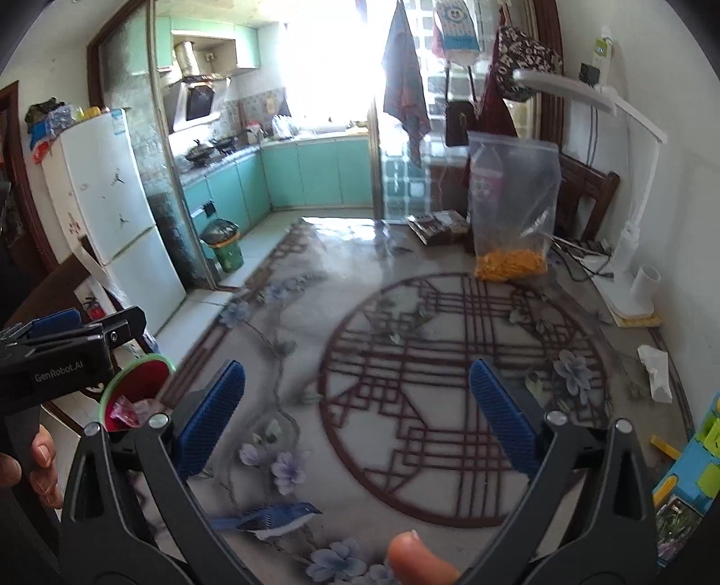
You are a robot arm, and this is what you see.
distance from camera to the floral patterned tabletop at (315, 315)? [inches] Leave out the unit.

17.7

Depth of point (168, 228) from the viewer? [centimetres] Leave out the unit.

161.2

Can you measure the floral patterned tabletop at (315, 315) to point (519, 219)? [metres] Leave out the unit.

0.402

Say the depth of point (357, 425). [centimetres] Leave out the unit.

29.2

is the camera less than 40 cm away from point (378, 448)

yes

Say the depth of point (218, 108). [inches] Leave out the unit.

86.9

